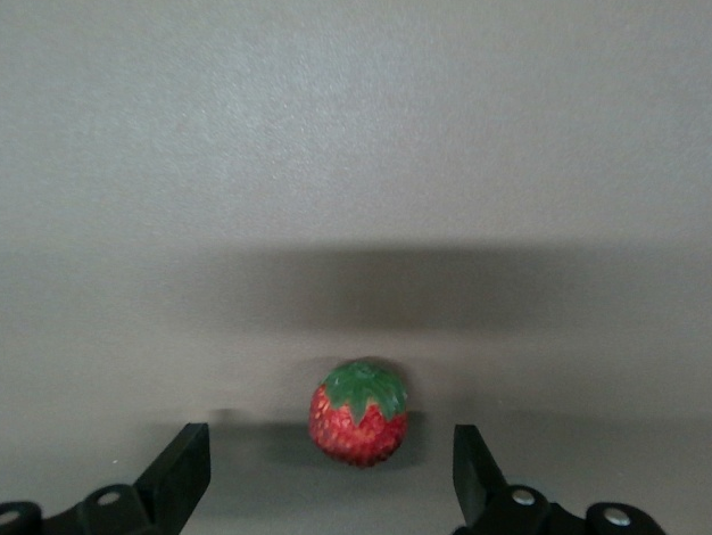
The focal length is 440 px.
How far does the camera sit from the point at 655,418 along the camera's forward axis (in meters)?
0.155

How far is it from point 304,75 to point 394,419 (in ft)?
0.376

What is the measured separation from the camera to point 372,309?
0.498ft

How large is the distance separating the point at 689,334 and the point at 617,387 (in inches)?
1.20

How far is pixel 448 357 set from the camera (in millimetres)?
154

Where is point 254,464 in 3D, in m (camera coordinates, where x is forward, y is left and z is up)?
(0.162, 0.038, -0.073)

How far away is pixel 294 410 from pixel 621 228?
0.424 feet

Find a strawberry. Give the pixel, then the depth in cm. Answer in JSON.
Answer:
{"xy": [357, 413], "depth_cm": 14.0}

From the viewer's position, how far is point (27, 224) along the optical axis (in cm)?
15.0

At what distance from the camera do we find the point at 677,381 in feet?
0.502

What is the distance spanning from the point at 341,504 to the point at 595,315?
0.114 m

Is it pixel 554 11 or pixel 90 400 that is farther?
pixel 90 400

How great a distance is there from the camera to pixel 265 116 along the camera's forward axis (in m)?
0.143

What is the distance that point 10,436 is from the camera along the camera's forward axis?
0.162 metres

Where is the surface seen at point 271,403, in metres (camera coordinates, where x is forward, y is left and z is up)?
(0.158, 0.030, -0.049)

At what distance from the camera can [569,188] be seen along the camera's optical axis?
144 mm
